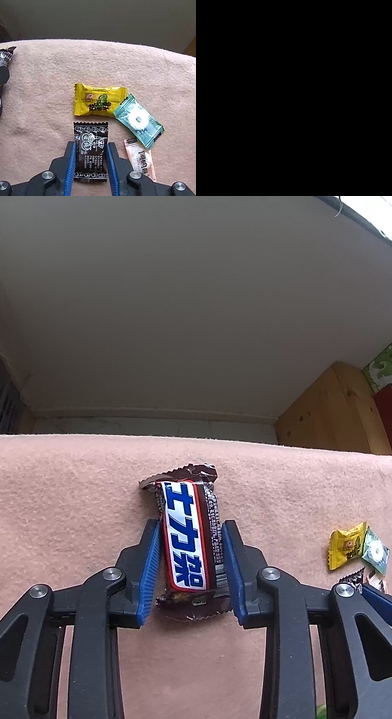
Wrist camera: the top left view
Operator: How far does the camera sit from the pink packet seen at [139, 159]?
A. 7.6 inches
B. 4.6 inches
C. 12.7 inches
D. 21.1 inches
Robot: B
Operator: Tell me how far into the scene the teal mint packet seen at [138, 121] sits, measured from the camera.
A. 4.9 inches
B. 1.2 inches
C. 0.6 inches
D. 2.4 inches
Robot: A
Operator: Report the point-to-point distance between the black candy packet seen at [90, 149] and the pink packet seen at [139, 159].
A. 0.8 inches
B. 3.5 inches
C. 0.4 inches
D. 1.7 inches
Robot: D
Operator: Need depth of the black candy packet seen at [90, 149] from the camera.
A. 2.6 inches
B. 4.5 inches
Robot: B
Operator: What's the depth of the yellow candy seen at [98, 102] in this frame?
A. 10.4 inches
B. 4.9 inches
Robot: B
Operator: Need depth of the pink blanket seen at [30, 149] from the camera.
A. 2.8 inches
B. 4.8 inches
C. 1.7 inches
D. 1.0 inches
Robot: B
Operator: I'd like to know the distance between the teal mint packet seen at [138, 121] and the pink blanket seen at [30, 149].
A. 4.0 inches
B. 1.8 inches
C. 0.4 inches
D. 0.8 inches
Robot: A
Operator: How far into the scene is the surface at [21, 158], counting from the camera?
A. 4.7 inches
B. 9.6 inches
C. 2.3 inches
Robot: A
